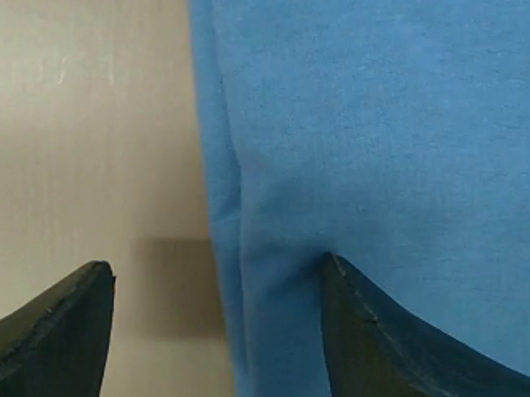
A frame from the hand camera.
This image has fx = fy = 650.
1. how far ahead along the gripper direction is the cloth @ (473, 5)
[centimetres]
4.8 cm forward.
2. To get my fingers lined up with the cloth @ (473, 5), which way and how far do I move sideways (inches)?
Estimate: 2.4 in to the right.
